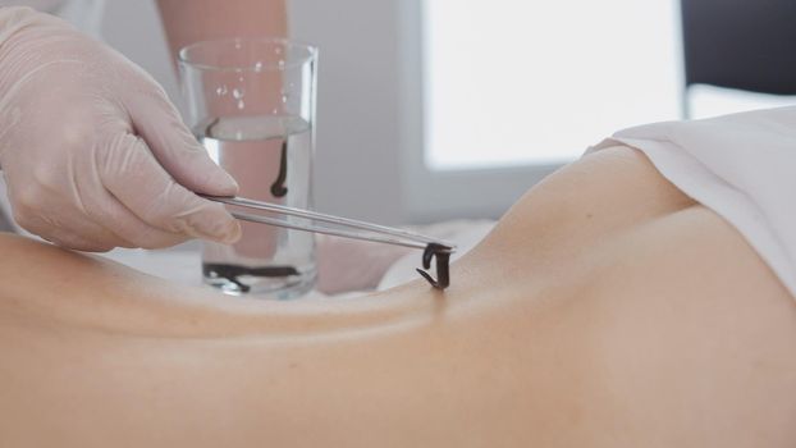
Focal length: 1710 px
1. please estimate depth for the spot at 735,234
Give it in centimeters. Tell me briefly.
It's about 69.7 cm away.
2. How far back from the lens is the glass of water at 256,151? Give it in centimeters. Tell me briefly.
It's 89.4 cm away.
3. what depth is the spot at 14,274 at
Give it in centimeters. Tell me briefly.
71.6 cm.
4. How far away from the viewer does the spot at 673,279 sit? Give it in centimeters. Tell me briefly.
Maybe 68.9 cm.
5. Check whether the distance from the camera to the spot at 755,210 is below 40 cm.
nope
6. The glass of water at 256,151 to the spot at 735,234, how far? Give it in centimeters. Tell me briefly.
Estimated: 29.2 cm.
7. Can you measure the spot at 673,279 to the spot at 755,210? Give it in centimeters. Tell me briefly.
I'd say 4.8 cm.
